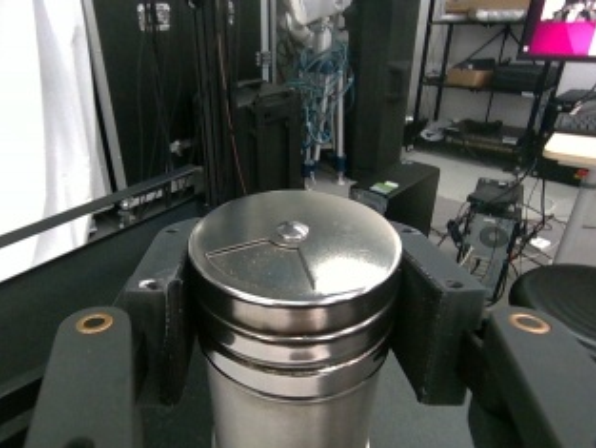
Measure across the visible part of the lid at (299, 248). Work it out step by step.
Real size: about 4.2 cm
Edge pixels: (189, 248), (400, 248)
Apparent size = 400 - 189 = 211 px
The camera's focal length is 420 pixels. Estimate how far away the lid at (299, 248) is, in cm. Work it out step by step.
Depth = focal length * real size / apparent size = 420 * 4.2 / 211 = 8.4 cm
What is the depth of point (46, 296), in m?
0.258
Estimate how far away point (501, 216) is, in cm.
133.8
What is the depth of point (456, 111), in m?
2.884
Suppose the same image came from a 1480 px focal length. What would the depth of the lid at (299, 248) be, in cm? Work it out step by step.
Depth = focal length * real size / apparent size = 1480 * 4.2 / 211 = 29.5 cm
